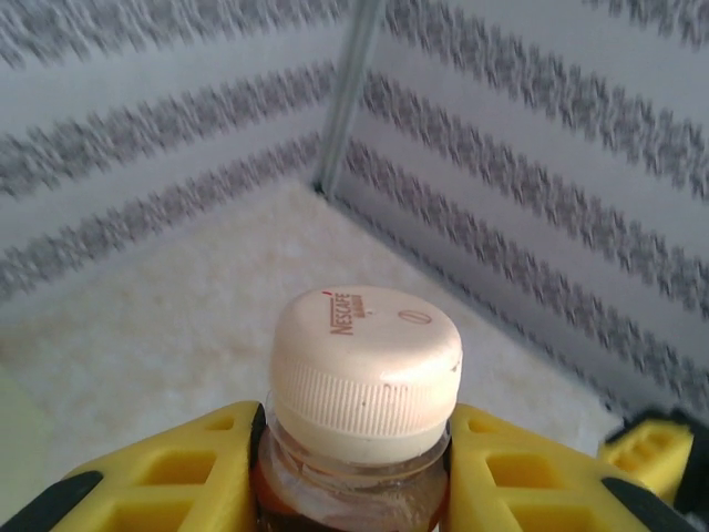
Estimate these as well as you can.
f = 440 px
what depth is the surface at (x=47, y=304) at
In inches, please. No need to be exact. Leave out the unit.
Answer: 22
What's the camera's distance to the surface at (x=609, y=182)? In inches, please. No need to be exact. Leave out the unit.
Answer: 23
What depth does the camera see the surface at (x=517, y=386) at? In inches, please. No need to be exact. Leave out the unit.
Answer: 26
What's the length of the vector from the cap at pixel (x=366, y=355) to the surface at (x=543, y=305)? In inches, please. No need to be exact. Leave out the unit.
Answer: 29
Is it the case that the cap at pixel (x=366, y=355) lies farther from the camera than the surface at (x=626, y=239)? Yes or no?
Answer: No.
Looking at this photo, is the surface at (x=189, y=279) farther from the camera than the surface at (x=114, y=385)? Yes or no?
Answer: Yes.
need distance the surface at (x=114, y=385) to the surface at (x=189, y=279)
In inches, please. No need to be exact. Leave out the unit.
Answer: 7
